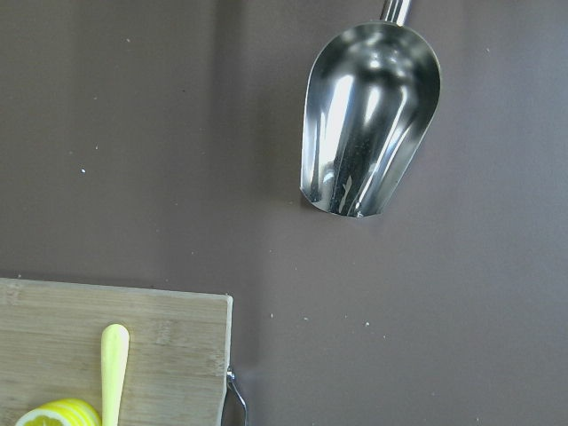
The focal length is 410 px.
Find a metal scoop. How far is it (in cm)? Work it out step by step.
Position in the image: (370, 120)
Edge pixels: (361, 217), (380, 18)
Span in pixels = √((380 − 361)² + (217 − 18)²) = 200 px
Physical span ≈ 14.8 cm
Depth = focal length × physical span ÷ span in pixels = 410 × 14.8 ÷ 200 = 30.3 cm
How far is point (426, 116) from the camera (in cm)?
30.8
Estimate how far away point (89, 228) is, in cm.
35.6
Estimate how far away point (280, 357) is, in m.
0.35
